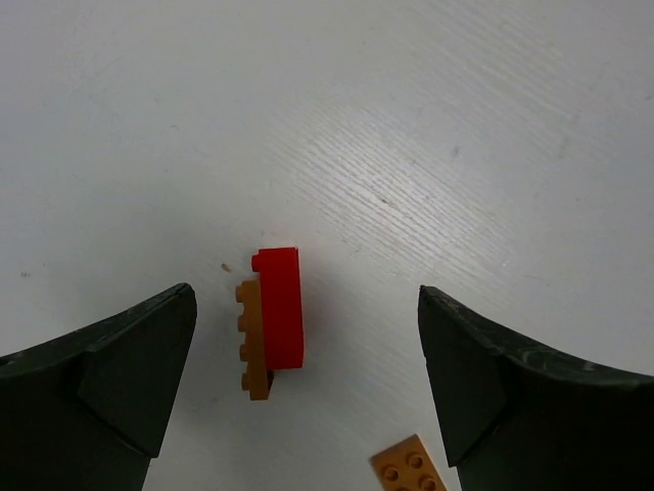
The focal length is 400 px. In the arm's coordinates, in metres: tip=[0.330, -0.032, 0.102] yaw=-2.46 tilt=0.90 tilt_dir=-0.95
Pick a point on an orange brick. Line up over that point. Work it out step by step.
Orange brick: at (251, 353)
Going straight down, the gripper lands at: (302, 283)
Offset right in the picture ~ -0.027 m
Offset up in the picture ~ -0.036 m
Picture right, in the arm's axes = (cos(yaw), sin(yaw)) = (cos(-2.46), sin(-2.46)) = (-0.777, -0.630)
Picture up, in the arm's axes = (-sin(yaw), cos(yaw)) = (0.630, -0.777)
Move = offset right * picture right + offset up * picture up = -0.027 * (-0.777, -0.630) + (-0.036) * (0.630, -0.777) = (-0.002, 0.045) m
New position = tip + move = (0.330, -0.032) + (-0.002, 0.045) = (0.328, 0.013) m
Distance to move = sqrt((-0.002)**2 + 0.045**2) = 0.045 m
Already lined up (within 0.02 m)? 0.045 >= 0.02, so no
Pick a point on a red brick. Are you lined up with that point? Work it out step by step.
Red brick: at (278, 307)
Going straight down, the gripper lands at: (302, 283)
Offset right in the picture ~ -0.013 m
Offset up in the picture ~ -0.013 m
Picture right, in the arm's axes = (cos(yaw), sin(yaw)) = (cos(-2.46), sin(-2.46)) = (-0.777, -0.630)
Picture up, in the arm's axes = (-sin(yaw), cos(yaw)) = (0.630, -0.777)
Move = offset right * picture right + offset up * picture up = -0.013 * (-0.777, -0.630) + (-0.013) * (0.630, -0.777) = (0.002, 0.018) m
New position = tip + move = (0.330, -0.032) + (0.002, 0.018) = (0.332, -0.014) m
Distance to move = sqrt(0.002**2 + 0.018**2) = 0.018 m
Lined up (within 0.02 m)? 0.018 < 0.02, so yes
